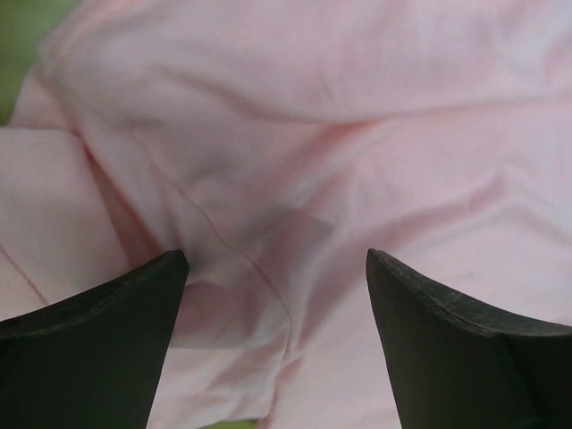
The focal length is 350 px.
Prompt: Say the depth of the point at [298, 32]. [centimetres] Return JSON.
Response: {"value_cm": 13.4}

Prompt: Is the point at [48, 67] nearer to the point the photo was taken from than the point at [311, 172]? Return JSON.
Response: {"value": true}

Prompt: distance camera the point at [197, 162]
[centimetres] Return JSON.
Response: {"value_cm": 13.8}

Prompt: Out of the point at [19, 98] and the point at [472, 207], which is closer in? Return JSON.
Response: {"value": "point at [19, 98]"}

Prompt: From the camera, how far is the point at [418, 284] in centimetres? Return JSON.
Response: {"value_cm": 10.1}

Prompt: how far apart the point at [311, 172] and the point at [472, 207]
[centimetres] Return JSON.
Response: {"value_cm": 9.6}

